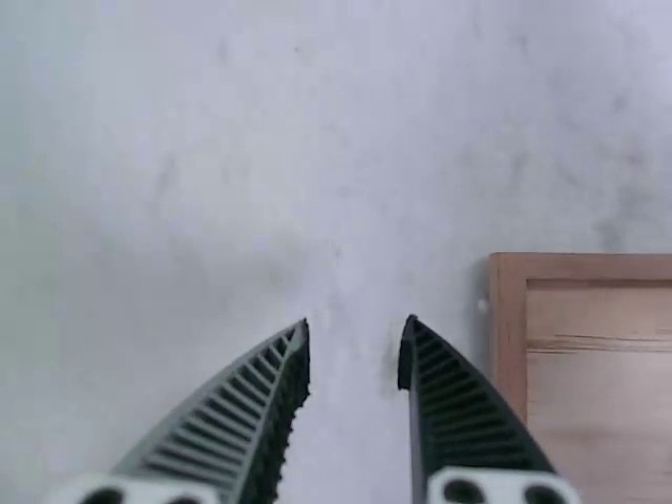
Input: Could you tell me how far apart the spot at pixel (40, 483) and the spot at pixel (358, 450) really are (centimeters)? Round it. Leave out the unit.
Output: 10
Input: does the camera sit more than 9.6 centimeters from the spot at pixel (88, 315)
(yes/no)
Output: Yes
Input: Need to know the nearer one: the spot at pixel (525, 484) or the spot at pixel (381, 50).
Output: spot at pixel (525, 484)
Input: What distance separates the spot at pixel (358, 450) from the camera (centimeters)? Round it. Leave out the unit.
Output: 16
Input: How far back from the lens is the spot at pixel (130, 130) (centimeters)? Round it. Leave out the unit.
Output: 16
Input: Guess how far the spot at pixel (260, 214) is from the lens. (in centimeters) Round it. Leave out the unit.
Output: 16
